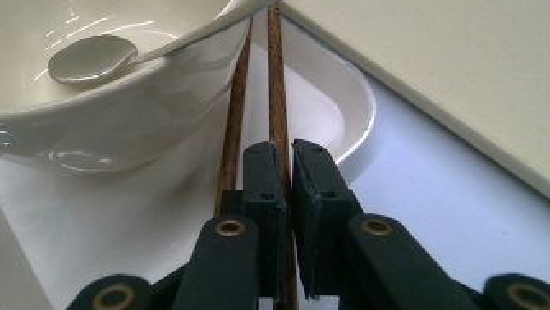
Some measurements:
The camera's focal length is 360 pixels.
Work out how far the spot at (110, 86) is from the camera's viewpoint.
75 mm

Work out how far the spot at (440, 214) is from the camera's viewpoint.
136 mm

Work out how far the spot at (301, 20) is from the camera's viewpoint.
184 mm

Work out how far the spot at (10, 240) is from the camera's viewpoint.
124 mm

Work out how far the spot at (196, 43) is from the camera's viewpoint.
81 mm

